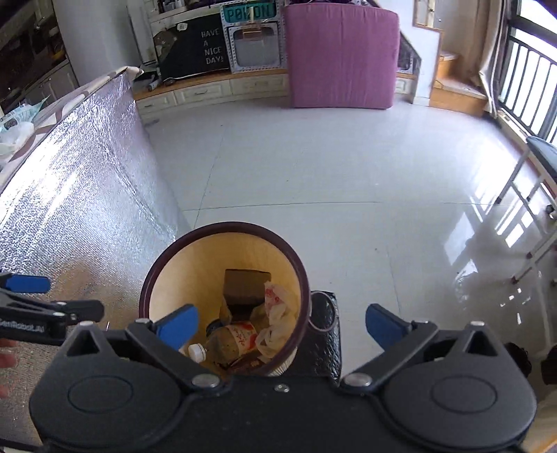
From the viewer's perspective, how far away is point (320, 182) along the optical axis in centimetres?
119.8

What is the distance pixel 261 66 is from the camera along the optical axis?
1572mm

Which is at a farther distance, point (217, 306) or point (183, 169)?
point (183, 169)

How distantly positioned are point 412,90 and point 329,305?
1.946m

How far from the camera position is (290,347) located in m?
0.301

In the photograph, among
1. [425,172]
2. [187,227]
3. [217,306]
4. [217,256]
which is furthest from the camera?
[425,172]

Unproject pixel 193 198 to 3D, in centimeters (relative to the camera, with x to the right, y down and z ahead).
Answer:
(-44.5, -21.5, 120.6)

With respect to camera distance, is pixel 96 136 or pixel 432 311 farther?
pixel 432 311

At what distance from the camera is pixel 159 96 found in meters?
1.710

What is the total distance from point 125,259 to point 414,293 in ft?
2.935

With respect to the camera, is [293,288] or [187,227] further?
[187,227]

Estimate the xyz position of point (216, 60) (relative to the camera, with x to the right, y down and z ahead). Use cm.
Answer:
(-51.7, -138.0, 156.5)

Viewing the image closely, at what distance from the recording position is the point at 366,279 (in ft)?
2.948

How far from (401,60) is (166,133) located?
1.841 meters

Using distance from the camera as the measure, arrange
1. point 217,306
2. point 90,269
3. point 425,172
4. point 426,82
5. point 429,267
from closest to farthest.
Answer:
point 90,269 < point 217,306 < point 429,267 < point 425,172 < point 426,82

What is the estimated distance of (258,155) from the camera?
1361 millimetres

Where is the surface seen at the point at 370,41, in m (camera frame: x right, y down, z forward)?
(0.544, -1.265, 1.203)

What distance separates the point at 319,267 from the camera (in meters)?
0.945

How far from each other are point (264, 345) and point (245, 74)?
1877 mm

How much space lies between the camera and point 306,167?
127.2 centimetres

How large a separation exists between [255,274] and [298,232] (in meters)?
0.598

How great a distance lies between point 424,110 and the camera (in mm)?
1648

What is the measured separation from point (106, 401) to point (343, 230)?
1.031 meters
